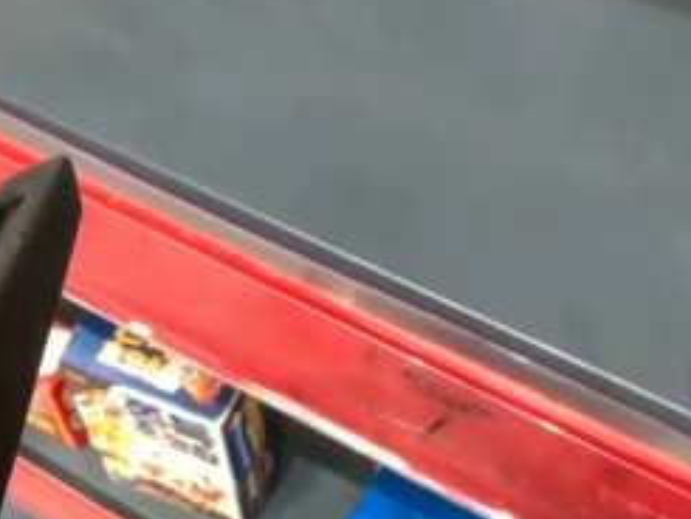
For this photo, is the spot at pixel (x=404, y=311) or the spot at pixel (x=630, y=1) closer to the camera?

Closer: the spot at pixel (x=404, y=311)

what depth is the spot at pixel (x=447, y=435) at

The camera is 273mm from the spot at pixel (x=447, y=435).

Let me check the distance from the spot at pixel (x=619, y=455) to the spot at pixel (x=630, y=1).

Best guess: 167mm.

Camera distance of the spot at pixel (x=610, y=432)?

That's 247mm.

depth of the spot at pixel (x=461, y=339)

Looks like 253mm.

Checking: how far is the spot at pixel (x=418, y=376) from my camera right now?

265mm.

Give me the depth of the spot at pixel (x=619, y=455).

About 249mm.

